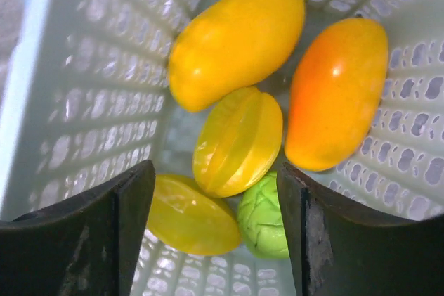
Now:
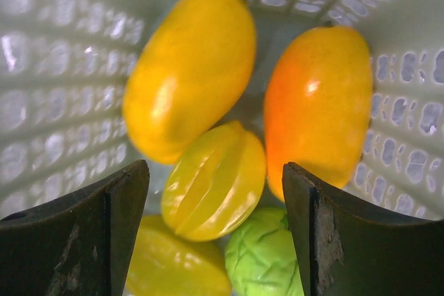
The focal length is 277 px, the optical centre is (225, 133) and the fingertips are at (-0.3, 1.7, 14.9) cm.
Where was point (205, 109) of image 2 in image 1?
[245, 72]
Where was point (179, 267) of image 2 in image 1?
[199, 215]
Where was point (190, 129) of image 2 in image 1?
[226, 87]
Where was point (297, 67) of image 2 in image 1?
[330, 44]
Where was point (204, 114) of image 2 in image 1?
[242, 77]
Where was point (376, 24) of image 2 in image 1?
[395, 22]
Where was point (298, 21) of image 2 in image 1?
[328, 18]
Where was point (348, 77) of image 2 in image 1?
[370, 58]
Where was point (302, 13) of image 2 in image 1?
[334, 11]
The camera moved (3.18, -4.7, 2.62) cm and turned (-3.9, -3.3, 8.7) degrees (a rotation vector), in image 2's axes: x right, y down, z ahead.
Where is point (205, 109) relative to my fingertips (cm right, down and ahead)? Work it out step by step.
Same point in image 1: (245, 72)
Lens distortion: small
Corrected for the turn = (245, 72) rotated by (3.9, 3.3, -8.7) degrees = (250, 48)
Disparity in y = 48 - 109 = -61 px
Pixels from centre = 48 - 133 = -85 px
Depth = (focal length * move down - pixels from centre * move ahead) / disparity = (277 * (-4.7) - (-85) * 2.62) / (-61) = (-1301.9 - (-222.7)) / (-61) = -1079.2 / (-61) = 17.7 cm
Right of the camera = (x - centre x) * depth / focal length = (205 - 225) * 17.7 / 277 = -1.3 cm
Down from the camera = (y - centre y) * depth / focal length = (109 - 133) * 17.7 / 277 = -1.5 cm
From the fingertips = (right, down, depth) - fingertips = (-1.3, -1.5, 17.7) - (-0.3, 1.7, 14.9) = (-1.0, -3.2, 2.8) cm
If I closed now, would that point be between the fingertips? no
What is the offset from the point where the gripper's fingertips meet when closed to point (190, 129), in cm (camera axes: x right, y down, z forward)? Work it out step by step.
Same point in image 1: (226, 87)
Lens distortion: small
Corrected for the turn = (226, 87) rotated by (3.9, 3.3, -8.7) degrees = (234, 67)
Disparity in y = 67 - 129 = -62 px
Pixels from centre = 67 - 133 = -66 px
Depth = (focal length * move down - pixels from centre * move ahead) / disparity = (277 * (-4.7) - (-66) * 2.62) / (-62) = (-1301.9 - (-172.92)) / (-62) = -1128.98 / (-62) = 18.2 cm
Right of the camera = (x - centre x) * depth / focal length = (190 - 225) * 18.2 / 277 = -2.3 cm
Down from the camera = (y - centre y) * depth / focal length = (129 - 133) * 18.2 / 277 = -0.3 cm
From the fingertips = (right, down, depth) - fingertips = (-2.3, -0.3, 18.2) - (-0.3, 1.7, 14.9) = (-2.0, -2.0, 3.3) cm
If I closed now, would that point be between the fingertips? no
